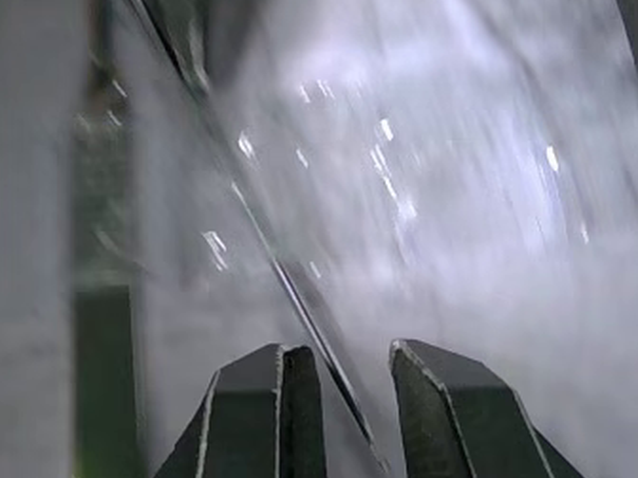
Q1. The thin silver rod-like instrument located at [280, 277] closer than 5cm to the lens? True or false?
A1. False

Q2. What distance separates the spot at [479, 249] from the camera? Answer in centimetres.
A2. 12.5cm

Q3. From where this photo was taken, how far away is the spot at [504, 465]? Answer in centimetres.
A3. 6.7cm

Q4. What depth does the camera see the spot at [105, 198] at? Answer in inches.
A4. 5.0in

